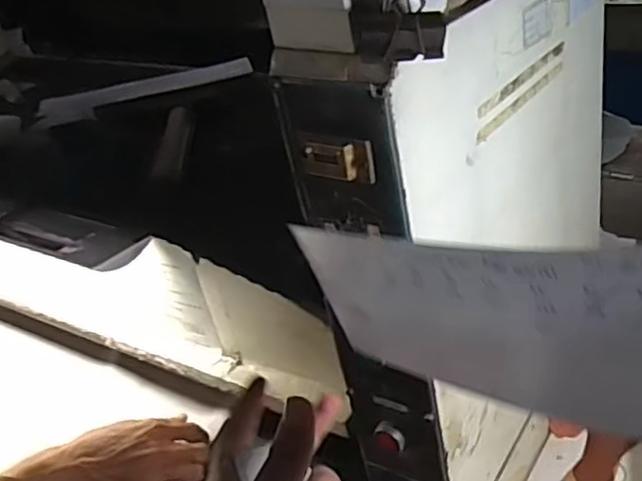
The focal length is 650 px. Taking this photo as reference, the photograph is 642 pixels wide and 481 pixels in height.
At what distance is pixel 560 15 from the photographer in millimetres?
605

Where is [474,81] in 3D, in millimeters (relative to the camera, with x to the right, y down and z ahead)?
(118, -123, 483)

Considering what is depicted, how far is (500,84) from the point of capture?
0.52 metres

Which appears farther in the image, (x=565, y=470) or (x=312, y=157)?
(x=565, y=470)

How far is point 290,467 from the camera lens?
31.6 cm

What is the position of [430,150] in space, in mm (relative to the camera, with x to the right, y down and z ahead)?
(78, -64, 447)

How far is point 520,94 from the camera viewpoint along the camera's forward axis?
55.5 centimetres

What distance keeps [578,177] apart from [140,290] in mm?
875

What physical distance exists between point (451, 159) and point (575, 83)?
28.9 cm

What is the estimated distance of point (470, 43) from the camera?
46.6 cm

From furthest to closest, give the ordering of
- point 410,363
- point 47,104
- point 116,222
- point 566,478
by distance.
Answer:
point 47,104
point 566,478
point 116,222
point 410,363

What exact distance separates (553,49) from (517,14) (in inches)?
4.13

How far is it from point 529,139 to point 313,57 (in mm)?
255

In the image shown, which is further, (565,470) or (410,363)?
(565,470)

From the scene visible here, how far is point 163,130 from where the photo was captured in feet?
2.77

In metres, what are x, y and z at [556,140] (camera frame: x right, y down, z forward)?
(0.250, -0.107, 0.655)

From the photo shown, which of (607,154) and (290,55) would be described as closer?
(290,55)

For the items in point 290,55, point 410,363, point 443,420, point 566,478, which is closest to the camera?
point 410,363

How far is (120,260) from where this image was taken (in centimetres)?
67.8

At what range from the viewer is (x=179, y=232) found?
68.1 cm

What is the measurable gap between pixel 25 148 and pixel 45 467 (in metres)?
0.40

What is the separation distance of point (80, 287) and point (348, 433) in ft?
2.49

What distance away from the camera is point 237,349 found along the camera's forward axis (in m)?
0.76
